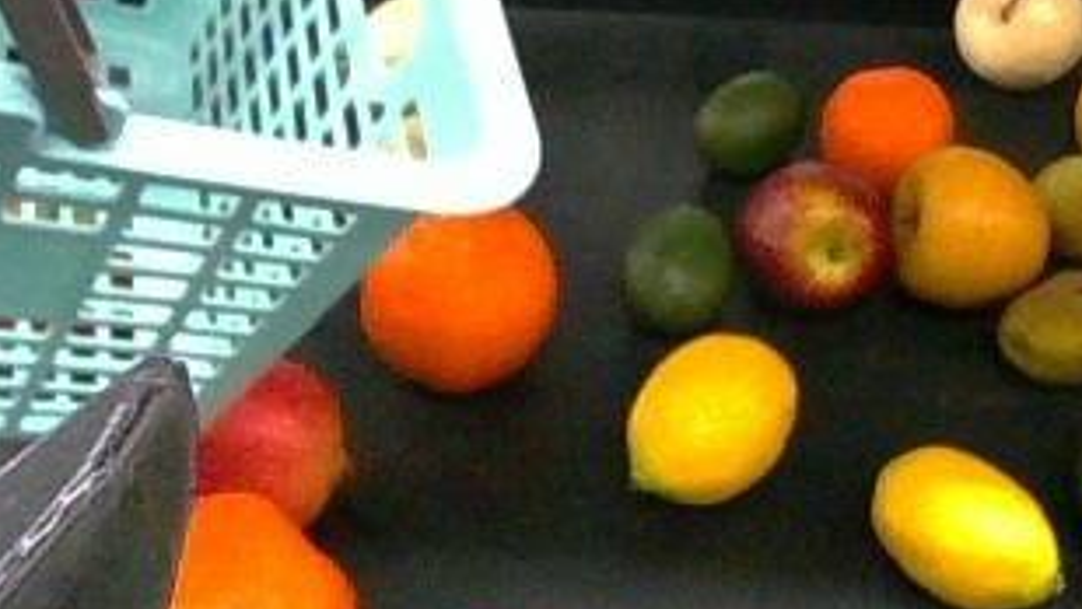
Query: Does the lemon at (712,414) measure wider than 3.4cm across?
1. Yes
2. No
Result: 1. Yes
